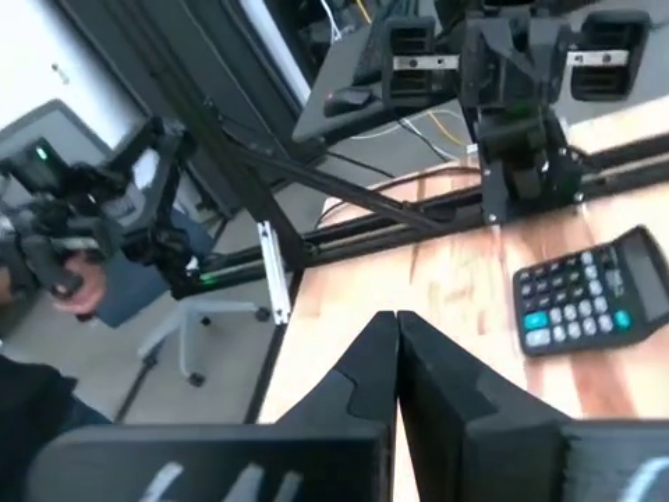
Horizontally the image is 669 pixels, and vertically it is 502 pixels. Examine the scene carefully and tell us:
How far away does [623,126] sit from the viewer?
61.0 cm

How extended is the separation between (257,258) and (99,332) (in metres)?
2.25

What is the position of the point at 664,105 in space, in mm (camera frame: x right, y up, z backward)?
(462, 204, -602)

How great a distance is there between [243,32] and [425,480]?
3379 mm

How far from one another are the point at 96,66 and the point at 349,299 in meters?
2.82

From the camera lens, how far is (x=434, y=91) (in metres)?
0.33

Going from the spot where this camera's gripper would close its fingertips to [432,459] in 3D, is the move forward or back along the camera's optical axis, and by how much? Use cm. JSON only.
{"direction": "back", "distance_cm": 3.7}

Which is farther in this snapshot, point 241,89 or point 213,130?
point 241,89

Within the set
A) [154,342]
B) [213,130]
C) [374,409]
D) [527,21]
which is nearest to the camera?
[374,409]

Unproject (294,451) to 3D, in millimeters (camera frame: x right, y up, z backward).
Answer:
(-3, -15, -34)

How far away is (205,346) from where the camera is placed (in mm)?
2088

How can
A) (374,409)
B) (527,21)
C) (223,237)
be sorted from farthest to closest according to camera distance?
(223,237) → (527,21) → (374,409)

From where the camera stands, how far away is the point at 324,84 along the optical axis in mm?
1111

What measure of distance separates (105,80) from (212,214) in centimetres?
101.6

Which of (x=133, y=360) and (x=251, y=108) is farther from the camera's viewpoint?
(x=251, y=108)

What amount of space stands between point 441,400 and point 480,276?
508 millimetres

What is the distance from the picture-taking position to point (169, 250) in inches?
30.51

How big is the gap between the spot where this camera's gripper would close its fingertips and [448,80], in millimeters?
266

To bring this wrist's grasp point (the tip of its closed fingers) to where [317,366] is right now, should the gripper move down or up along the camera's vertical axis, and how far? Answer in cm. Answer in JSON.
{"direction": "down", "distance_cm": 12.6}

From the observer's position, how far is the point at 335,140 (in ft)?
3.12

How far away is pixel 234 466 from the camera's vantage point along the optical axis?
0.116 feet

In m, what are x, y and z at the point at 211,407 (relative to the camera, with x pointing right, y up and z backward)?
(-0.482, -0.616, -1.791)

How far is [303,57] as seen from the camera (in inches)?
131.64

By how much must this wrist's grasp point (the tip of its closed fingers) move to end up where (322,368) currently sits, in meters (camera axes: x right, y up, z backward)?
(-0.030, -0.127, -0.451)

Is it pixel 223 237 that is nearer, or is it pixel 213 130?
pixel 213 130

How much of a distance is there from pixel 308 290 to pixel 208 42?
2.65 m

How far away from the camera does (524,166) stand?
54.5 cm
